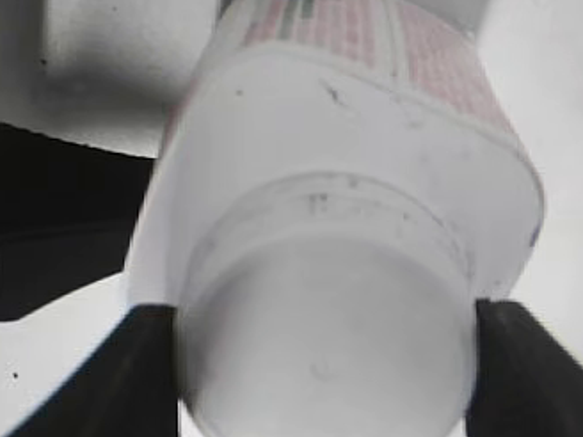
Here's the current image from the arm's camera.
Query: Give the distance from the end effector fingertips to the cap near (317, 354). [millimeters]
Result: approx. 12 mm
